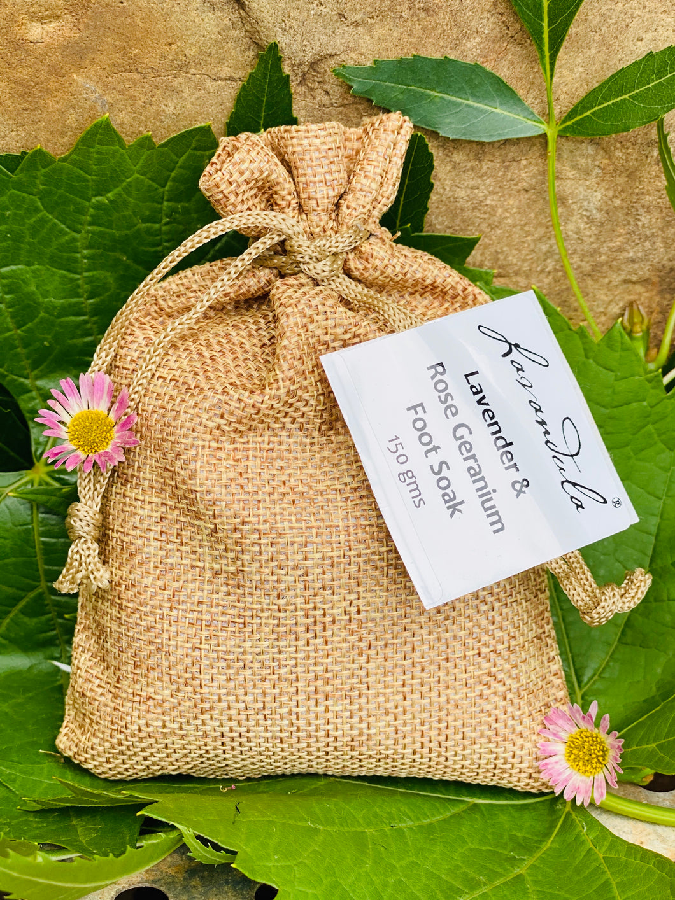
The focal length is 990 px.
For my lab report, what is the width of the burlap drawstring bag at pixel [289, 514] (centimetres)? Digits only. 11.4
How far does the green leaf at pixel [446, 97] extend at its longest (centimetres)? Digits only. 4.9
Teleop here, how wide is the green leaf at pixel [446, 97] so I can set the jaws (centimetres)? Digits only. 1.6
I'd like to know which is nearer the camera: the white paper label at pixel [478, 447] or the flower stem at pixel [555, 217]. white paper label
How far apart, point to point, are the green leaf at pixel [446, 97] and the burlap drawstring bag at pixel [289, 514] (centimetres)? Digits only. 10.3
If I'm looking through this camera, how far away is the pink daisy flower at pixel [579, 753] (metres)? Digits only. 0.206
